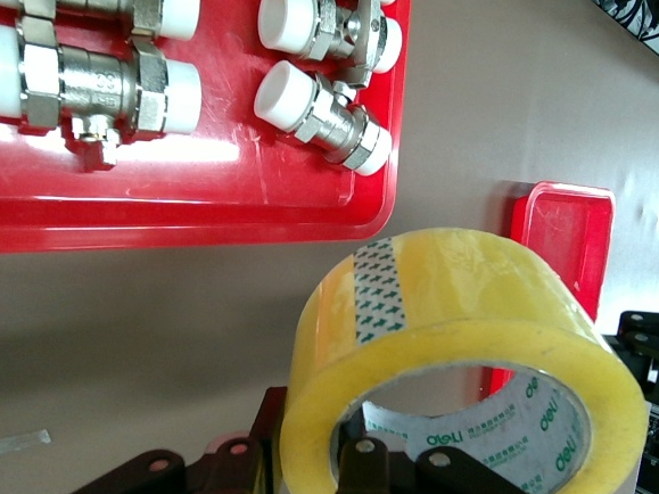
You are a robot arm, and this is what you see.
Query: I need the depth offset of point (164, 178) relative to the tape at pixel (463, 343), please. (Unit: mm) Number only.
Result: 182
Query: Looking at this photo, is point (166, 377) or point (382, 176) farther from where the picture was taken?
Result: point (382, 176)
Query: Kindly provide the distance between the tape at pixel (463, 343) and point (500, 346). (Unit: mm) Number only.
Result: 9
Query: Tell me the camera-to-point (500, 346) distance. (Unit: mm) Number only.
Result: 109
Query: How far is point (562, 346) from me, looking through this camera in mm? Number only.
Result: 108
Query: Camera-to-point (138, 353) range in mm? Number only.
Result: 300
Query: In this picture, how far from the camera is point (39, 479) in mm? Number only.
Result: 275
